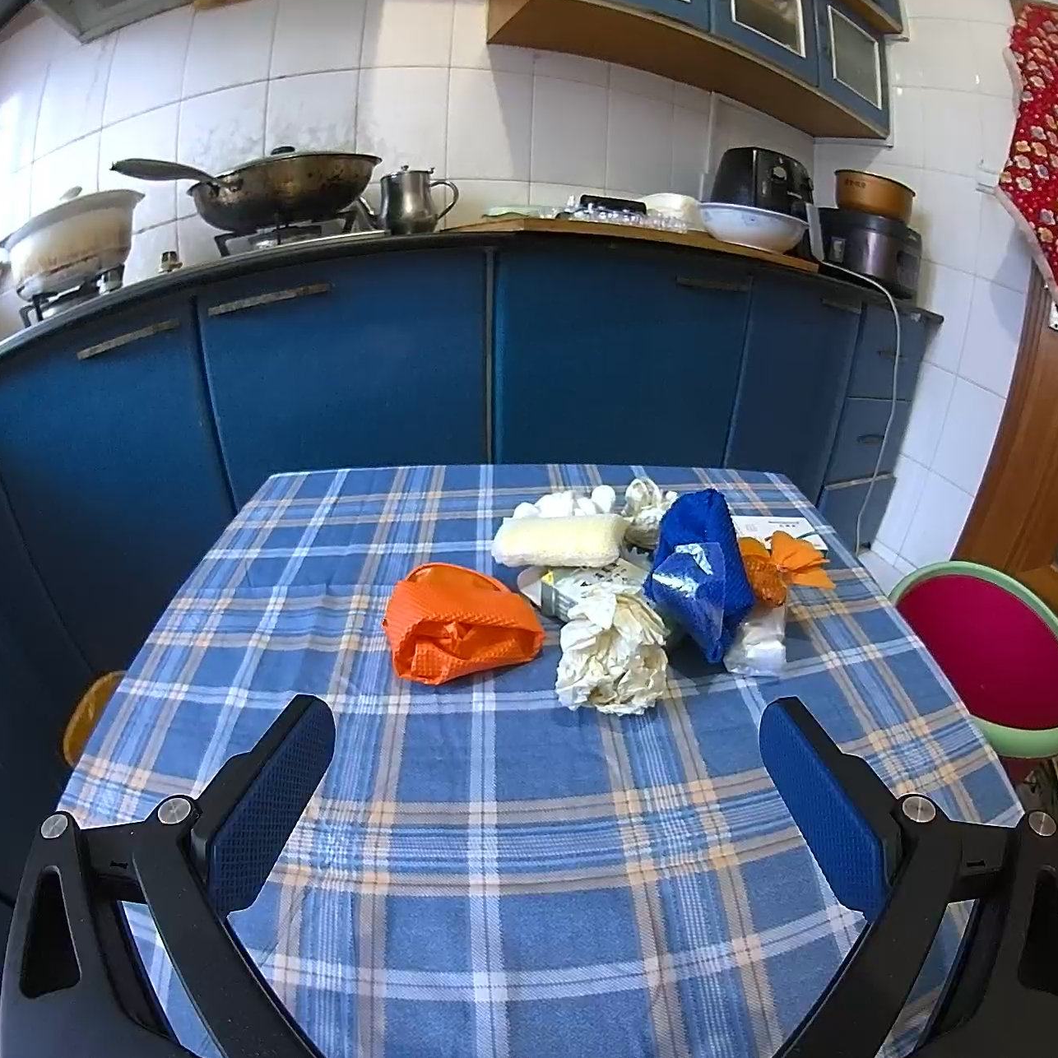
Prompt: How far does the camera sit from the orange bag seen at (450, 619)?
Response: It's 26 centimetres away.

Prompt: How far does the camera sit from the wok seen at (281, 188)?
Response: It's 51 centimetres away.

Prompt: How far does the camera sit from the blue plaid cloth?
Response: It's 19 centimetres away.

